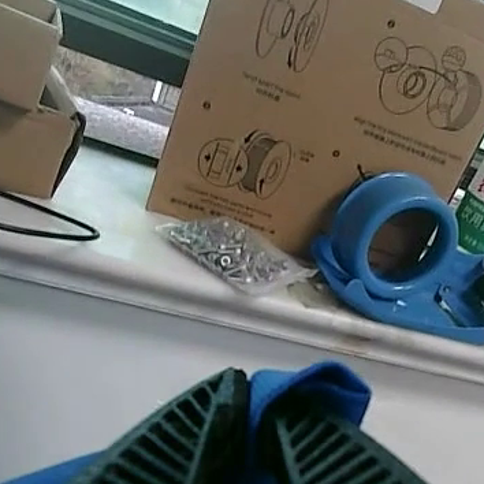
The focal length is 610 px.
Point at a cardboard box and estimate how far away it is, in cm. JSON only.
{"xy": [338, 67], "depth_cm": 35.9}
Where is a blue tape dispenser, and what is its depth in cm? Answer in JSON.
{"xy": [454, 296], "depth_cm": 42.7}
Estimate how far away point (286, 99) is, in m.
0.363
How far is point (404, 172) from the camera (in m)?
0.390
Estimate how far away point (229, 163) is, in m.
0.377
